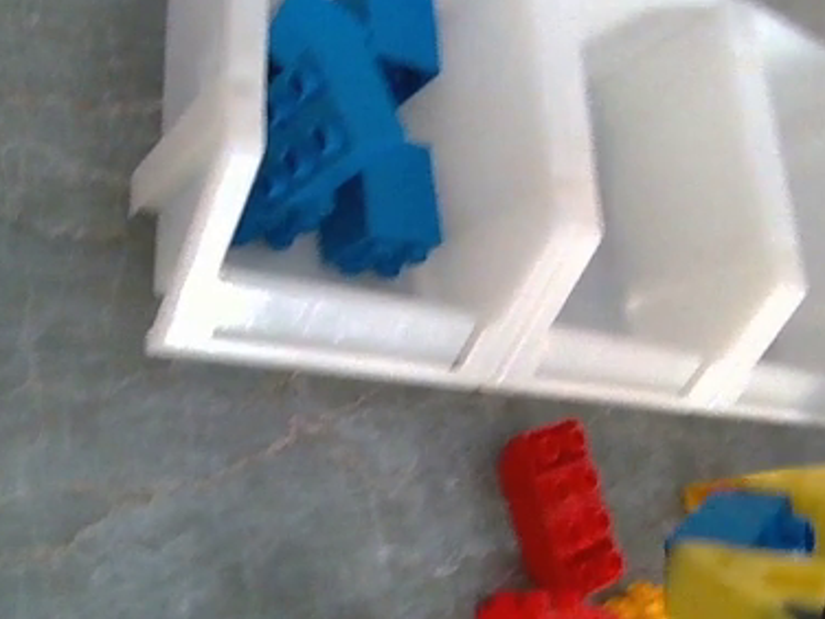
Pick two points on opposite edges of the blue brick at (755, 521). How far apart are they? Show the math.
Real size ≈ 3.0 cm
Opposite edges: (684, 519), (811, 524)
Size in pixels = sqrt((811 - 684)^2 + (524 - 519)^2) = 127 px
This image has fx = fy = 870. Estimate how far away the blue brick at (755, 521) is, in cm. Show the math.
Distance = focal length * real size / size in pixels = 870 * 3.0 / 127 = 20.6 cm
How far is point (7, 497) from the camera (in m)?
0.233
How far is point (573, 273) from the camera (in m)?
0.285
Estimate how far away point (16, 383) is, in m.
0.242
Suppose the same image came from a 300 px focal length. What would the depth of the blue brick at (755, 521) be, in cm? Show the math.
Distance = focal length * real size / size in pixels = 300 * 3.0 / 127 = 7.1 cm
